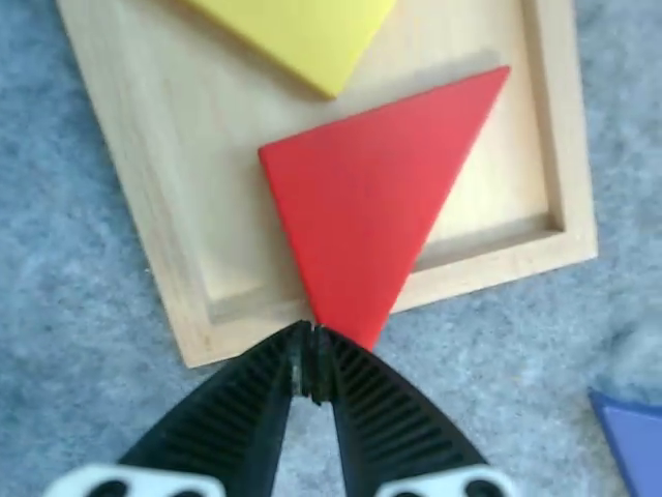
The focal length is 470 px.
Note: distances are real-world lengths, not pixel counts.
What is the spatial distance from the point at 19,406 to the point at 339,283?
9.9cm

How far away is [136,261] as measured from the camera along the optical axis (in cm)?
12.9

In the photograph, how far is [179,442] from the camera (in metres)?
0.082

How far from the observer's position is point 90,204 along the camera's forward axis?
0.408ft

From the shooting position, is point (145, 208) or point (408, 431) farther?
point (145, 208)

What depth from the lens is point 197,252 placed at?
130 millimetres

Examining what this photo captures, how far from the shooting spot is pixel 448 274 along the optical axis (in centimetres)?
13.2

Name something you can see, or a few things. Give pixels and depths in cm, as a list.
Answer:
- yellow triangle (301, 31): 11.3 cm
- red triangle (362, 217): 12.3 cm

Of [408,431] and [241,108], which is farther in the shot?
[241,108]

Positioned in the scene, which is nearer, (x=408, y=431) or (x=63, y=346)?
(x=408, y=431)

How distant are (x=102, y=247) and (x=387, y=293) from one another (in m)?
0.078

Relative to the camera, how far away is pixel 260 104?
123 mm

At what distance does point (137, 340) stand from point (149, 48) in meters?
0.079

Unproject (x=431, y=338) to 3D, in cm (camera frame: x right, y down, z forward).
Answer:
(2.7, 2.7, 14.2)

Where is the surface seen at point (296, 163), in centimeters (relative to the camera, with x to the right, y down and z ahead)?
(-1.2, -2.2, 12.0)

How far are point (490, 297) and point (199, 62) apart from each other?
4.13 inches

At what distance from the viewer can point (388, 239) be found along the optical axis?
0.125m

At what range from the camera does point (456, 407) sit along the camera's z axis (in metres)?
0.148
